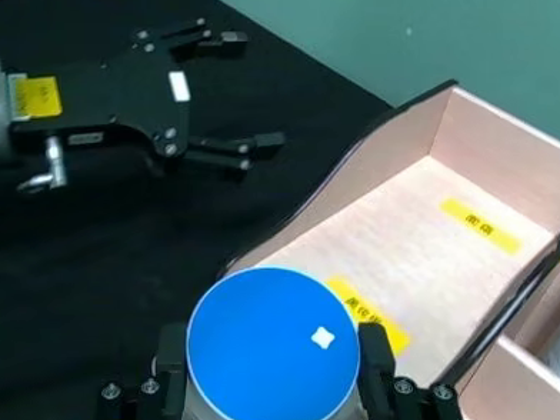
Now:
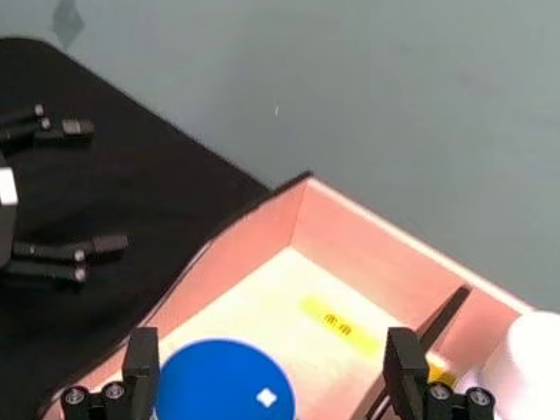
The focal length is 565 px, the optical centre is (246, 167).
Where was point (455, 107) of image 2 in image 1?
out of view
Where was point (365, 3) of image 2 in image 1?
out of view
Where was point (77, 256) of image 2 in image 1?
[241, 149]
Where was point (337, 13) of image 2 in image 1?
out of view
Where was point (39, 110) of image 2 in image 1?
[201, 22]
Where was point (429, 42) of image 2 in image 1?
out of view
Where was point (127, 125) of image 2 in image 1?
[258, 49]
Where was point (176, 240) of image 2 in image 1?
[310, 154]
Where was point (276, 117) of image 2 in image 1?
[408, 38]
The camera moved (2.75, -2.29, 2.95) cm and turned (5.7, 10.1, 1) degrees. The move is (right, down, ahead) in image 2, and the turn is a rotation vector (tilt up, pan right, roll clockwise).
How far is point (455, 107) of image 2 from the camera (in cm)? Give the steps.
Same point in image 1: out of view, so can't triangulate
Estimated depth ~ 41.7 cm
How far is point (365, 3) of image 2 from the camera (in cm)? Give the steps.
Same point in image 1: out of view, so can't triangulate
Estimated depth ~ 43.6 cm
